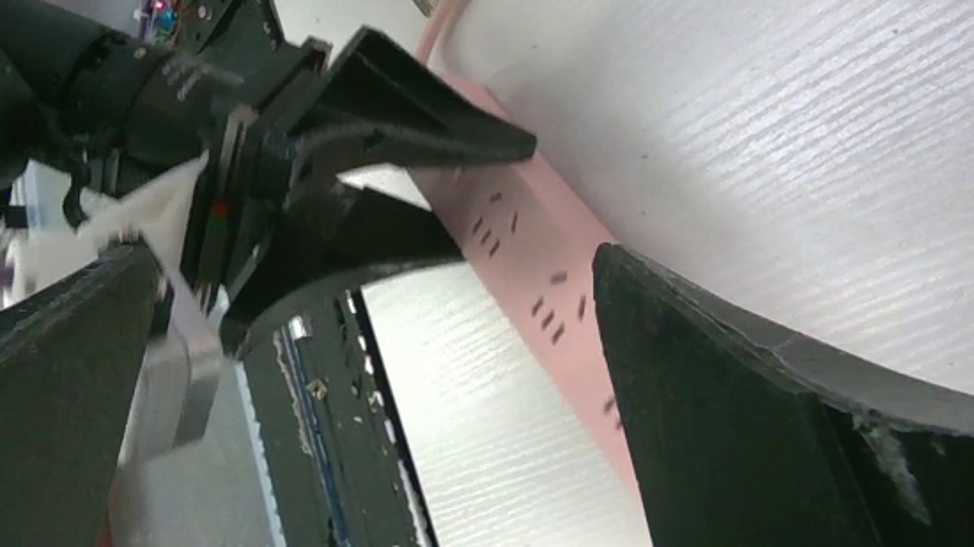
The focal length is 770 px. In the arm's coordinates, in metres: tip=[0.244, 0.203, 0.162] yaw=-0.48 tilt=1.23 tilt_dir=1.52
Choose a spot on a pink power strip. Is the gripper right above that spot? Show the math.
Pink power strip: pixel (528, 232)
Spot straight below the gripper: (731, 266)
Offset right in the picture ≈ -0.062 m
Offset up in the picture ≈ 0.013 m
Picture right, in the arm's axes = (cos(yaw), sin(yaw)) = (cos(-0.48), sin(-0.48)) = (0.887, -0.462)
Picture up, in the arm's axes = (-sin(yaw), cos(yaw)) = (0.462, 0.887)
Move = offset right · picture right + offset up · picture up = -0.062 · (0.887, -0.462) + 0.013 · (0.462, 0.887) = (-0.049, 0.040) m
New position = tip + move = (0.244, 0.203) + (-0.049, 0.040) = (0.195, 0.243) m
Distance to move = √((-0.049)² + 0.040²) = 0.063 m
Lined up (within 0.02 m)? 0.063 ≥ 0.02, so no
